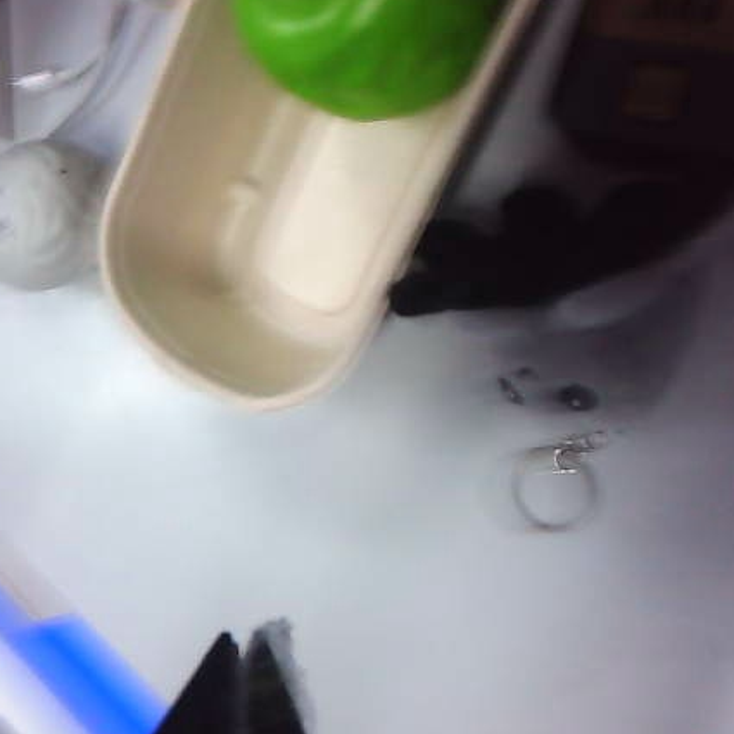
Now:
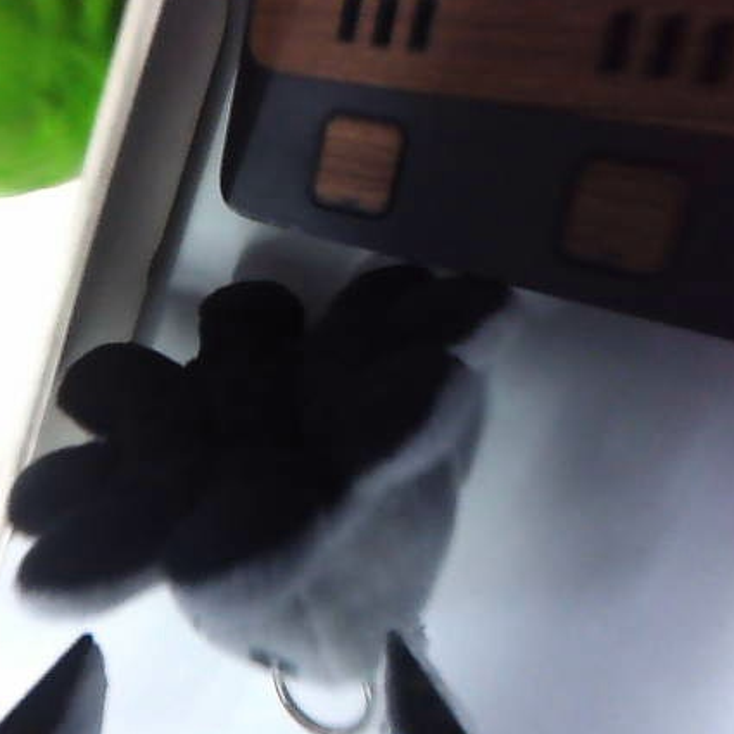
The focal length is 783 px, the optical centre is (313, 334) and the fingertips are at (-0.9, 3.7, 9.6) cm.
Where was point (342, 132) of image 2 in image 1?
[644, 74]
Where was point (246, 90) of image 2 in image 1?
[578, 50]
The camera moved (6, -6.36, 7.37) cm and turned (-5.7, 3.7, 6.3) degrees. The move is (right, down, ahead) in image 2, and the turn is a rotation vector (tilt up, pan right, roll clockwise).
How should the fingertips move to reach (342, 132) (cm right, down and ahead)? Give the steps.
In image 1: (644, 74)
Lens distortion: small
With the camera's turn undone = (644, 74) rotated by (5.7, -3.7, -6.3) degrees = (563, -41)
Shift in x = 563 - 342 = 221 px
Pixels from centre = 563 - 313 = 250 px
Depth = (focal length * move right - pixels from centre * move ahead) / shift = (783 * 6 - 250 * 7.37) / 221 = (4698 - 1842.5) / 221 = 2855.5 / 221 = 12.9 cm
Right of the camera = (x - centre x) * depth / focal length = (342 - 313) * 12.9 / 783 = 0.5 cm
Down from the camera = (y - centre y) * depth / focal length = (132 - 334) * 12.9 / 783 = -3.3 cm
From the fingertips = (right, down, depth) - fingertips = (0.5, -3.3, 12.9) - (-0.9, 3.7, 9.6) = (1.4, -7.0, 3.3) cm
Between the fingers? no
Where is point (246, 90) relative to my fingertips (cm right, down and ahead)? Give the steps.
In image 1: (578, 50)
Lens distortion: small
With the camera's turn undone = (578, 50) rotated by (5.7, -3.7, -6.3) degrees = (495, -61)
Shift in x = 495 - 246 = 249 px
Pixels from centre = 495 - 313 = 182 px
Depth = (focal length * move right - pixels from centre * move ahead) / shift = (783 * 6 - 182 * 7.37) / 249 = (4698 - 1341.34) / 249 = 3356.66 / 249 = 13.5 cm
Right of the camera = (x - centre x) * depth / focal length = (246 - 313) * 13.5 / 783 = -1.2 cm
Down from the camera = (y - centre y) * depth / focal length = (90 - 334) * 13.5 / 783 = -4.2 cm
From the fingertips = (right, down, depth) - fingertips = (-1.2, -4.2, 13.5) - (-0.9, 3.7, 9.6) = (-0.3, -7.9, 3.9) cm
Between the fingers? no
